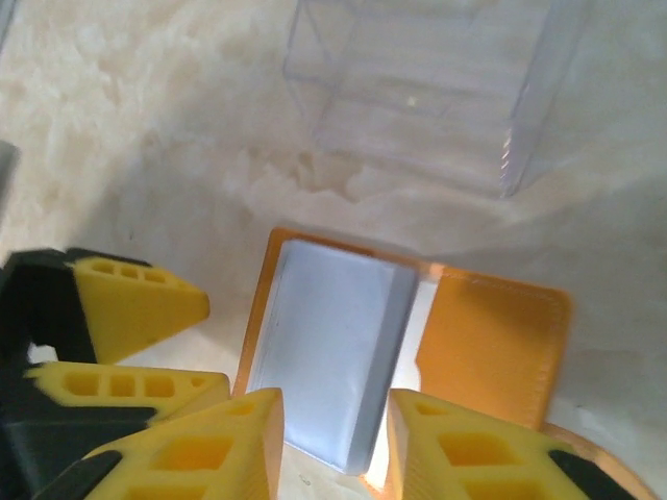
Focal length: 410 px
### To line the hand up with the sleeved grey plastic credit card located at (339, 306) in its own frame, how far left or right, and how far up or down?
right by 0.2 centimetres / down by 3.4 centimetres

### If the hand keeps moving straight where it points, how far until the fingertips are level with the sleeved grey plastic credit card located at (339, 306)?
9.5 centimetres

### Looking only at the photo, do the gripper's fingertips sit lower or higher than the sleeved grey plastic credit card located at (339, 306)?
lower

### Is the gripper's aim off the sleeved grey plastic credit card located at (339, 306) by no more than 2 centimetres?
no

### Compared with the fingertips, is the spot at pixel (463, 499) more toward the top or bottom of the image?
bottom

